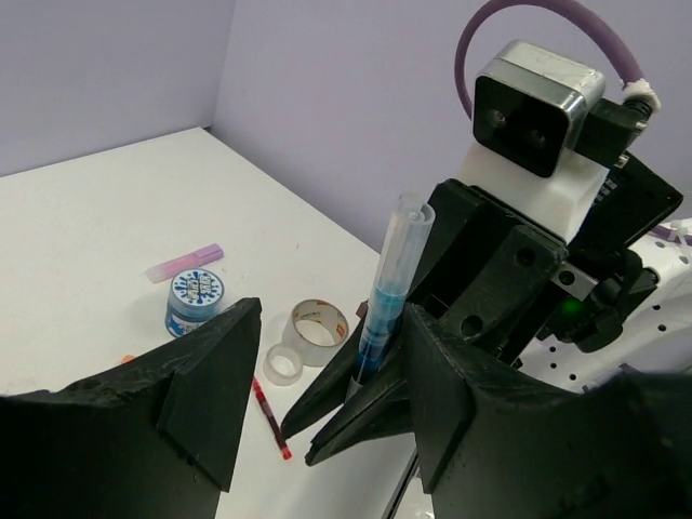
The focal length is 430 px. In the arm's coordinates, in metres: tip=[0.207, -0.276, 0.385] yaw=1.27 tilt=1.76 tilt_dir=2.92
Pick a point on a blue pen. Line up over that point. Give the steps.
Blue pen: pixel (412, 221)
Where the gripper would land: below the picture
Offset right in the picture ≈ 0.006 m
Offset up in the picture ≈ -0.011 m (measured parallel to the ground, though from here the point appears above the landing spot)
Picture right, in the arm's axes = (cos(yaw), sin(yaw)) = (cos(1.27), sin(1.27)) = (0.296, 0.955)
Picture up, in the arm's axes = (-sin(yaw), cos(yaw)) = (-0.955, 0.296)
Move = offset right · picture right + offset up · picture up = 0.006 · (0.296, 0.955) + (-0.011) · (-0.955, 0.296) = (0.012, 0.002) m
Target = tip + move = (0.207, -0.276) + (0.012, 0.002) = (0.219, -0.274) m
Length of the move = √(0.012² + 0.002²) = 0.012 m
Lined up already (within 0.02 m)? 0.012 < 0.02, so yes
